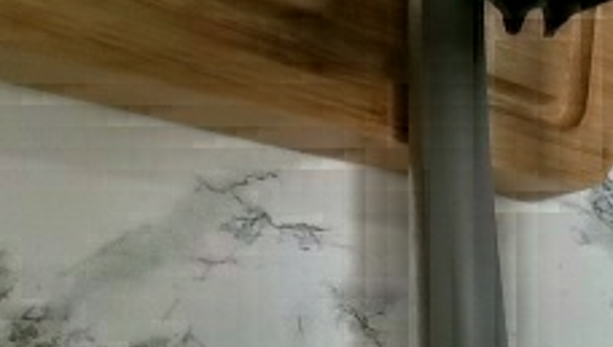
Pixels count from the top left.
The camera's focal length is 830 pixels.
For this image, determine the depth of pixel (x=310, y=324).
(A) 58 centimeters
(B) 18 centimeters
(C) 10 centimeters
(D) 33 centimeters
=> B
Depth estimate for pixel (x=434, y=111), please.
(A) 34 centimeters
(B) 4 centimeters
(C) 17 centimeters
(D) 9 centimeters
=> C
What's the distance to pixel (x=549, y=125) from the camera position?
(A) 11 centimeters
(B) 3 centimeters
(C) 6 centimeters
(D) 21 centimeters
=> D
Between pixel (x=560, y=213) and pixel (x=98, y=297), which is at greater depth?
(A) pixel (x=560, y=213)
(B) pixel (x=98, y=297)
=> A
